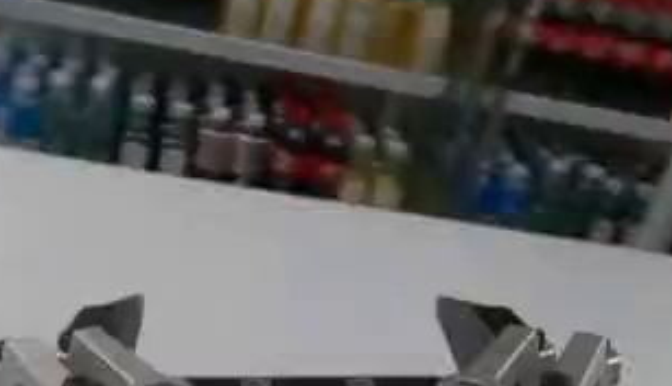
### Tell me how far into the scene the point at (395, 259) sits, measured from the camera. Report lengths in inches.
21.5 inches

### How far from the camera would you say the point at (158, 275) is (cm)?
44.3 centimetres

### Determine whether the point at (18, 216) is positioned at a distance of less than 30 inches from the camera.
Yep

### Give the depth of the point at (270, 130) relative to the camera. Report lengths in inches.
54.9 inches

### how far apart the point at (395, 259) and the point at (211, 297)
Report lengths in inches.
6.3 inches

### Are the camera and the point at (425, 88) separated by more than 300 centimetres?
Nope

